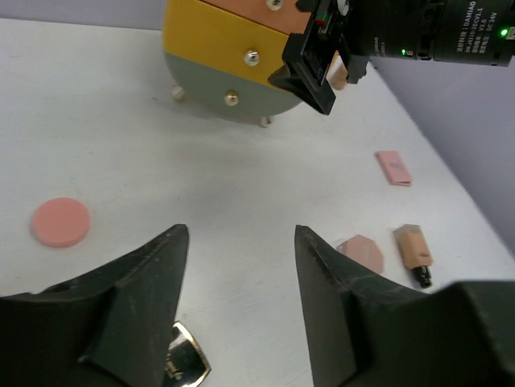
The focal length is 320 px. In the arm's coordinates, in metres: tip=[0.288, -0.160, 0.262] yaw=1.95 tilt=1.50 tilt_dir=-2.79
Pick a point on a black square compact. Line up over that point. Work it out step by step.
Black square compact: at (183, 360)
Going straight down, the gripper lands at: (160, 333)
Offset right in the picture ≈ 0.025 m
Offset up in the picture ≈ -0.027 m
Picture right, in the arm's axes = (cos(yaw), sin(yaw)) = (cos(1.95), sin(1.95)) = (-0.370, 0.929)
Picture up, in the arm's axes = (-sin(yaw), cos(yaw)) = (-0.929, -0.370)
Move = offset right * picture right + offset up * picture up = 0.025 * (-0.370, 0.929) + (-0.027) * (-0.929, -0.370) = (0.016, 0.033) m
Goal = tip + move = (0.288, -0.160) + (0.016, 0.033) = (0.304, -0.127) m
Length of the move = sqrt(0.016^2 + 0.033^2) = 0.037 m
Lined up before moving (within 0.02 m)? 0.037 >= 0.02, so no
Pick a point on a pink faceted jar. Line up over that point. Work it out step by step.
Pink faceted jar: at (362, 251)
Going straight down, the gripper lands at: (160, 333)
Offset right in the picture ≈ 0.262 m
Offset up in the picture ≈ 0.125 m
Picture right, in the arm's axes = (cos(yaw), sin(yaw)) = (cos(1.95), sin(1.95)) = (-0.370, 0.929)
Picture up, in the arm's axes = (-sin(yaw), cos(yaw)) = (-0.929, -0.370)
Move = offset right * picture right + offset up * picture up = 0.262 * (-0.370, 0.929) + 0.125 * (-0.929, -0.370) = (-0.213, 0.197) m
Goal = tip + move = (0.288, -0.160) + (-0.213, 0.197) = (0.075, 0.037) m
Length of the move = sqrt((-0.213)^2 + 0.197^2) = 0.290 m
Lined up before moving (within 0.02 m)? 0.290 >= 0.02, so no
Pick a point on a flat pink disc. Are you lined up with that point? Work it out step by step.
Flat pink disc: at (60, 222)
Going straight down, the gripper lands at: (160, 333)
Offset right in the picture ≈ -0.127 m
Offset up in the picture ≈ 0.100 m
Picture right, in the arm's axes = (cos(yaw), sin(yaw)) = (cos(1.95), sin(1.95)) = (-0.370, 0.929)
Picture up, in the arm's axes = (-sin(yaw), cos(yaw)) = (-0.929, -0.370)
Move = offset right * picture right + offset up * picture up = -0.127 * (-0.370, 0.929) + 0.100 * (-0.929, -0.370) = (-0.046, -0.155) m
Goal = tip + move = (0.288, -0.160) + (-0.046, -0.155) = (0.242, -0.315) m
Length of the move = sqrt((-0.046)^2 + (-0.155)^2) = 0.162 m
Lined up (within 0.02 m)? 0.162 >= 0.02, so no
